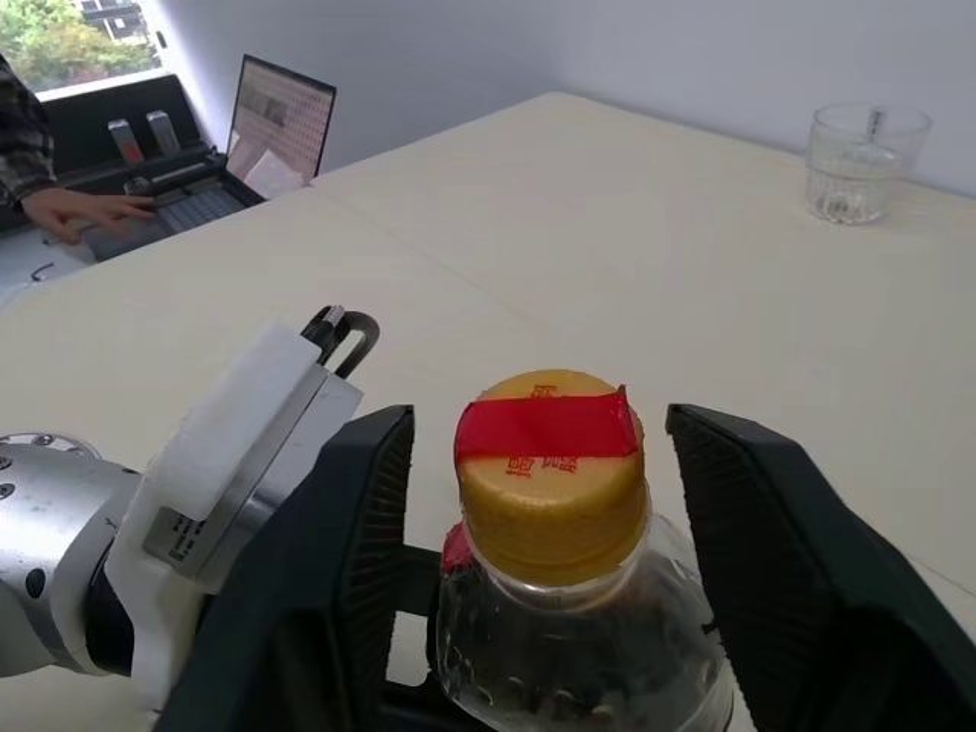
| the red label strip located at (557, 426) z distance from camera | 8.8 cm. |
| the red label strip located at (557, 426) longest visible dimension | 2.6 cm. |
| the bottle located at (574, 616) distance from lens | 9.5 cm. |
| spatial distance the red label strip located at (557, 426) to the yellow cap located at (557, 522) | 1.4 cm. |
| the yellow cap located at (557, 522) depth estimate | 8.0 cm. |
